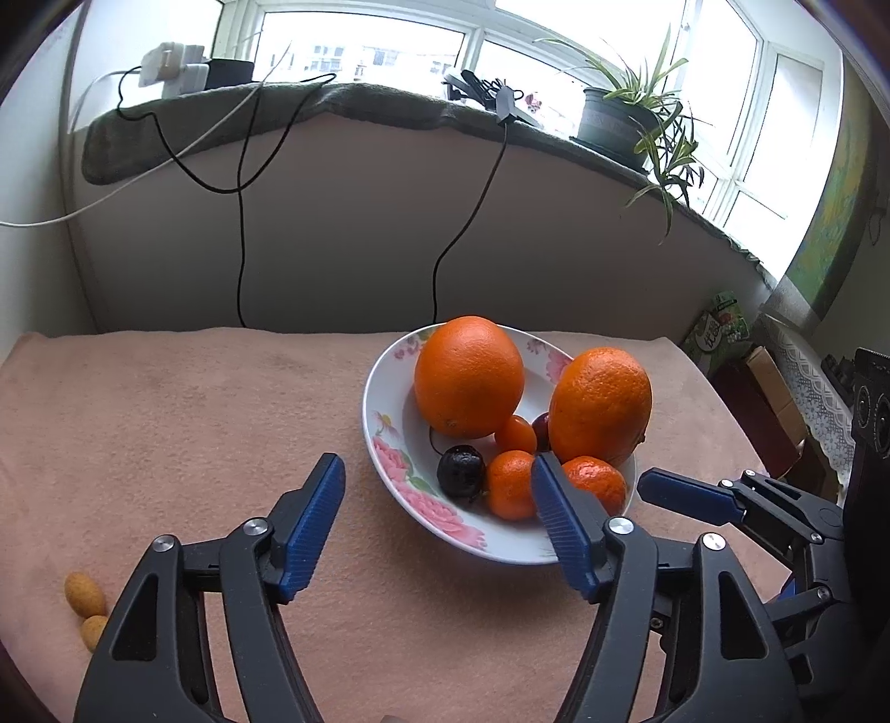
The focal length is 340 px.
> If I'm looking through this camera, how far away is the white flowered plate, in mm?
178 mm
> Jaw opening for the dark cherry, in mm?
26 mm
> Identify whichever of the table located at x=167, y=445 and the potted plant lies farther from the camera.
the potted plant
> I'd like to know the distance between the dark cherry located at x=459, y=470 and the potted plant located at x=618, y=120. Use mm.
531 mm
